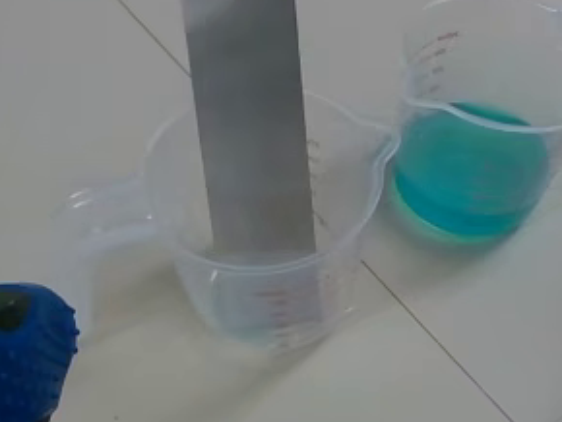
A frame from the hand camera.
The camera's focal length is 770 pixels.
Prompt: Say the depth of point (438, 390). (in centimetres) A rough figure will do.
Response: 33 cm.

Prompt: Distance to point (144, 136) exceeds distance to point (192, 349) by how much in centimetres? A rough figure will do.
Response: 8 cm.

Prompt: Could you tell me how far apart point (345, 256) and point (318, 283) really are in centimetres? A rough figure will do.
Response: 2 cm.

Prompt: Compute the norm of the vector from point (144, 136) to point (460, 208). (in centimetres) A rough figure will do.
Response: 17 cm.

